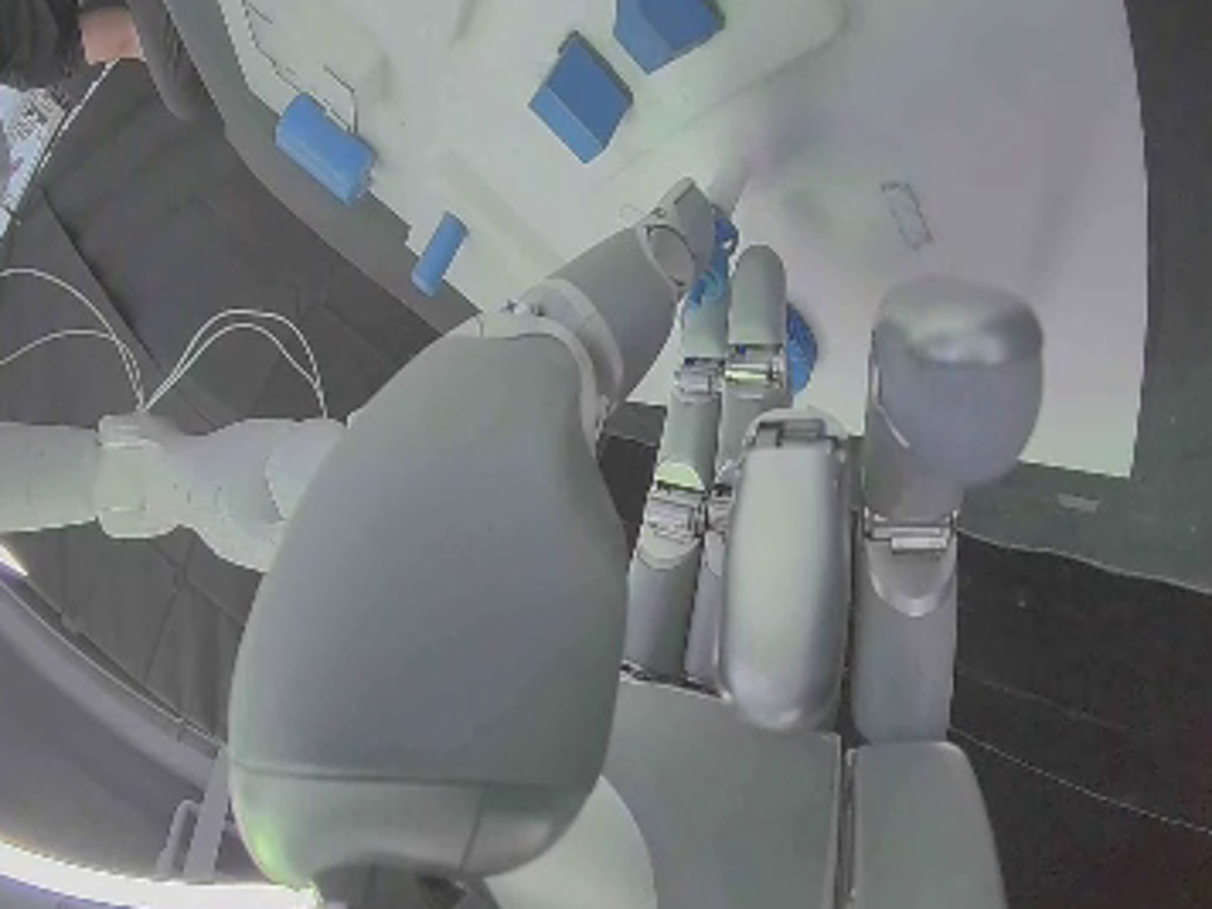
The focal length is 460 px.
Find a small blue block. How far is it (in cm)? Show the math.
Position in the image: (580, 100)
Edge pixels: (553, 70), (613, 130)
Size in the image = sqrt((613 - 553)**2 + (130 - 70)**2) = 85 px
True size ~ 2.0 cm
Depth = focal length * true size / size in the image = 460 * 2.0 / 85 = 10.8 cm
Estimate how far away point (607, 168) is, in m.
0.148
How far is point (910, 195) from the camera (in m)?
0.097
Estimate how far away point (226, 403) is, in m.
1.031
